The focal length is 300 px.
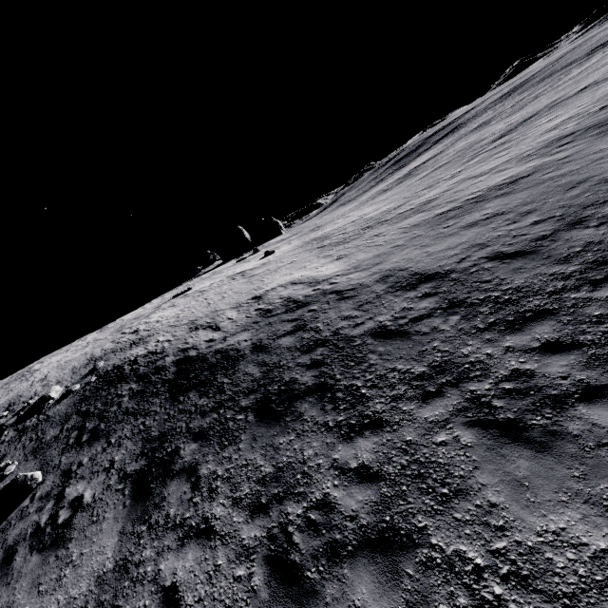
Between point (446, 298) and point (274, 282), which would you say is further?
point (274, 282)

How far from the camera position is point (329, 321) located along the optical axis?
1135cm

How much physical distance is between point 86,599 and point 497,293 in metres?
11.5

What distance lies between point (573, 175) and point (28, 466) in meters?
23.9

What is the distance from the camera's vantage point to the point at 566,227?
27.4ft

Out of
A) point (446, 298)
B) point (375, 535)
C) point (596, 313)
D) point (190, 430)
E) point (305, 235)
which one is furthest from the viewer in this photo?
point (305, 235)

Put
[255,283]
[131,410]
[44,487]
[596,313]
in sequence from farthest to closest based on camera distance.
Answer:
[255,283], [131,410], [44,487], [596,313]

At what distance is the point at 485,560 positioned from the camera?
364 cm

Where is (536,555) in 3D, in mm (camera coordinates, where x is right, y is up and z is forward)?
(2626, -2841, 3438)

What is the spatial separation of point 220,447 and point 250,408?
1.37 meters

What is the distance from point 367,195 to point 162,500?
191 feet

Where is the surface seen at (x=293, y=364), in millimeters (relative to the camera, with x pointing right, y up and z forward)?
(-362, -1998, 10070)

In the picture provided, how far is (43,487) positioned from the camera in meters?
10.8

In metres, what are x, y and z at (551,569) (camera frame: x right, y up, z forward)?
(2.67, -2.87, 3.28)

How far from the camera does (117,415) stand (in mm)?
13141

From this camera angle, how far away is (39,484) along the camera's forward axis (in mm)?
11094

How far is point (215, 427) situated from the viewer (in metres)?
9.25

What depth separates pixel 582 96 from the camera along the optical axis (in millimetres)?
21031

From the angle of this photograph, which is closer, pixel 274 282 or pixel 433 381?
pixel 433 381

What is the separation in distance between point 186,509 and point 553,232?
11.9 meters

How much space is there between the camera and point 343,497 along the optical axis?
5316 mm

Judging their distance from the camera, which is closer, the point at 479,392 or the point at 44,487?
the point at 479,392

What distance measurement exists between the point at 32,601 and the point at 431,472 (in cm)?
942
